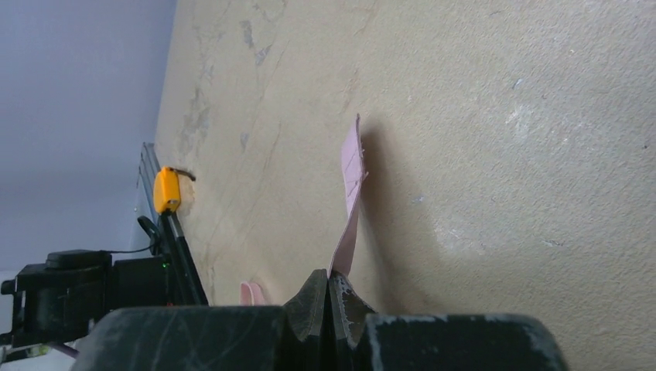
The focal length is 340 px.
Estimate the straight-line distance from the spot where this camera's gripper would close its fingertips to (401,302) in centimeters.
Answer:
3.8

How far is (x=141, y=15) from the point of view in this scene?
49.9 cm

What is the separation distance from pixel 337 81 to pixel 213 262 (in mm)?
237

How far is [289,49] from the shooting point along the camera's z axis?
238 mm

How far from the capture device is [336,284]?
0.12 meters

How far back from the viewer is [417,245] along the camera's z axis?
0.15 metres

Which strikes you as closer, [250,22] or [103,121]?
[250,22]

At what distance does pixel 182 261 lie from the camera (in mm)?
412

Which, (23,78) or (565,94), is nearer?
(565,94)

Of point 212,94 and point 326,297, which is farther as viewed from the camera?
point 212,94

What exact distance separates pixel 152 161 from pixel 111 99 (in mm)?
116

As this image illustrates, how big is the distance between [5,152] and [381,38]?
0.62m

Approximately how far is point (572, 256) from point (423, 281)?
58 mm

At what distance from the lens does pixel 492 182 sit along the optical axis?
0.405 ft

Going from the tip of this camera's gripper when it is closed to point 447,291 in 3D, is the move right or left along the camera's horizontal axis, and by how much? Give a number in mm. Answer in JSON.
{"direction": "right", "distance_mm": 49}

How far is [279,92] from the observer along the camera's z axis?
0.25m

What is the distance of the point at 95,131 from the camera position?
555 mm

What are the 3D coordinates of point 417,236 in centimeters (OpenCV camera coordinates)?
(3.7, 2.1, 14.9)

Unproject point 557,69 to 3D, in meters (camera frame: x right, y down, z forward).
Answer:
(0.073, -0.039, 0.108)

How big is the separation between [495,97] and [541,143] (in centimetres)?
2.4

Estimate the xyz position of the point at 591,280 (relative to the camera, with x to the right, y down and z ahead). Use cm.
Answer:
(7.7, 2.7, 9.9)

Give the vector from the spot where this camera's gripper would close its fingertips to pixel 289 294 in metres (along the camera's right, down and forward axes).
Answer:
(-0.028, 0.036, 0.082)

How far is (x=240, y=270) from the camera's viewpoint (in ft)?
0.96

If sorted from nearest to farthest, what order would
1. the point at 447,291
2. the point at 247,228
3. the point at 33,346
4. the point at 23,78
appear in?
the point at 447,291 < the point at 247,228 < the point at 33,346 < the point at 23,78

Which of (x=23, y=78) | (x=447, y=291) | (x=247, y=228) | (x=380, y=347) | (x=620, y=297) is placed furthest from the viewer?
(x=23, y=78)

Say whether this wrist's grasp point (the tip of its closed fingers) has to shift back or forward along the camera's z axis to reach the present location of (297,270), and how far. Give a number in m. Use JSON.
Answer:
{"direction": "forward", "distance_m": 0.076}

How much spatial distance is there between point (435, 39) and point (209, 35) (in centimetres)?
31.4
